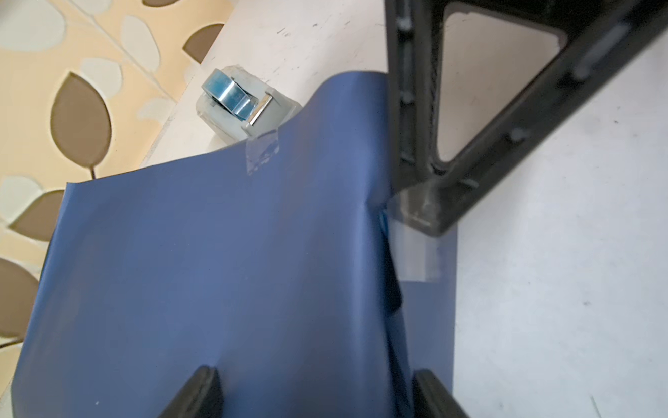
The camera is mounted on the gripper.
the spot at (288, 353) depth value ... 9 centimeters
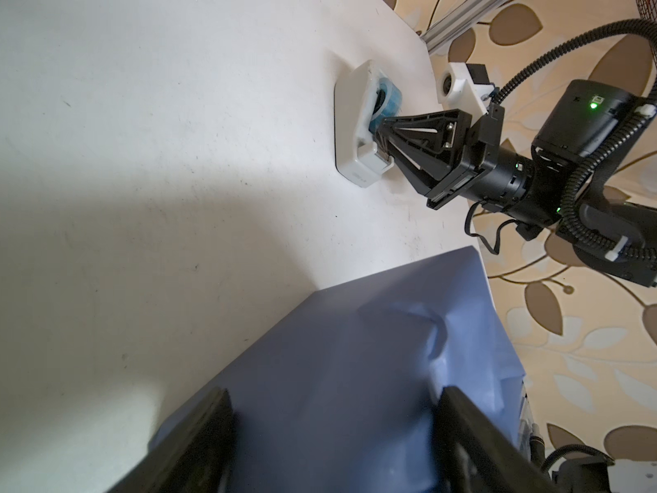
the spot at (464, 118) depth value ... 27 centimeters
